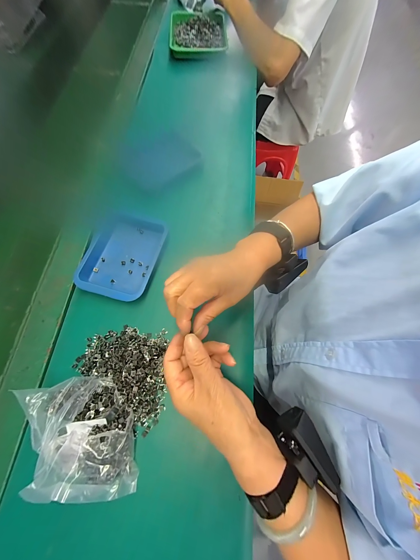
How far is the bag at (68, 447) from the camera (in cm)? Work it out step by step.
Edge pixels: (78, 376), (78, 504)
Real size ≈ 15.1 cm
Apparent size = 504 − 376 = 128 px
Focal length ≈ 200 px
Depth = focal length × real size / apparent size = 200 × 15.1 / 128 = 23.6 cm
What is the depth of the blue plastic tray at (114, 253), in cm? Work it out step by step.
Edge pixels: (136, 217), (104, 296)
Real size ≈ 14.9 cm
Apparent size = √((136 − 104)² + (296 − 217)²) = 85 px
Depth = focal length × real size / apparent size = 200 × 14.9 / 85 = 35.1 cm
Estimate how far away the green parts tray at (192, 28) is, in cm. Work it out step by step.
Edge pixels: (169, 35), (226, 35)
Real size ≈ 17.2 cm
Apparent size = 226 − 169 = 57 px
Depth = focal length × real size / apparent size = 200 × 17.2 / 57 = 60.4 cm
